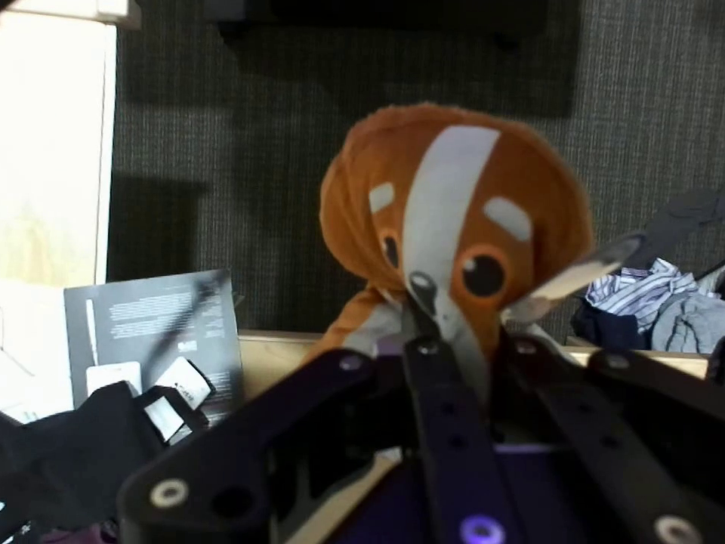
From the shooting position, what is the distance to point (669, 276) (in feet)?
3.831

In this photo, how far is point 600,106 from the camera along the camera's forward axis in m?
1.212

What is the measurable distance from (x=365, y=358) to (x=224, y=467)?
0.044m

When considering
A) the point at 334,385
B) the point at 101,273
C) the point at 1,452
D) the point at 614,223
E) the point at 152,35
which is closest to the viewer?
the point at 334,385

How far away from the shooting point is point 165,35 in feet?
3.748

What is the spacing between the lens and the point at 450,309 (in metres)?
0.140

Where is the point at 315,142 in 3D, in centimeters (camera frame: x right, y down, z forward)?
(-10.2, -27.8, 118.8)

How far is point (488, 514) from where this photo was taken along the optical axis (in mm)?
72

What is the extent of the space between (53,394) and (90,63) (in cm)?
28.3

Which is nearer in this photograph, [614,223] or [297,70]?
[297,70]

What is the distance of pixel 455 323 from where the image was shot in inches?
5.44

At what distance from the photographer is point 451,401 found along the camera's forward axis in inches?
3.99

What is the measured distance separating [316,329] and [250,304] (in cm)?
15.7

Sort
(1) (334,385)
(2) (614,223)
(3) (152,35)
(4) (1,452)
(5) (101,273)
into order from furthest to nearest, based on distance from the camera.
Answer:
(2) (614,223) → (3) (152,35) → (5) (101,273) → (4) (1,452) → (1) (334,385)

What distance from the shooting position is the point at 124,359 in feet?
1.376

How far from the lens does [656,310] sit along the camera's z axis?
1.148 m

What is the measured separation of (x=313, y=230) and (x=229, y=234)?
181mm

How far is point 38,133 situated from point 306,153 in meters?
0.735

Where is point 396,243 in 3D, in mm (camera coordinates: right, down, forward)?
(9, -8, 148)

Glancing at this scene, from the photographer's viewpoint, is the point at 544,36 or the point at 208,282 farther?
the point at 544,36

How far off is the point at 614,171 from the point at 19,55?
44.80 inches

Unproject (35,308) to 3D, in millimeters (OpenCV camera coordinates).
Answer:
(-252, 28, 421)

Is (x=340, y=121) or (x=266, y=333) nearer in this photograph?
(x=266, y=333)
